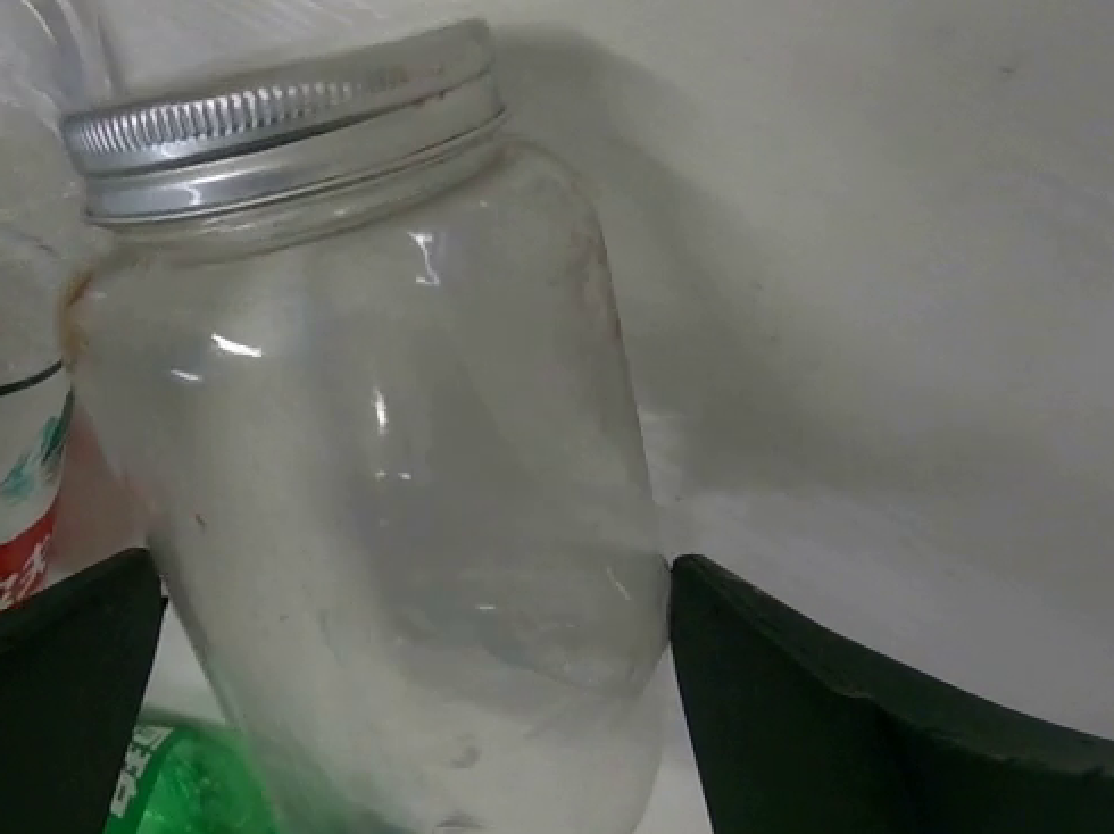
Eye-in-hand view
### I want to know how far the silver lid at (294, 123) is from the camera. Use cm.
10.3 cm

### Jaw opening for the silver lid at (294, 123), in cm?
1.4 cm

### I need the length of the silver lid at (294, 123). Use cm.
5.5 cm

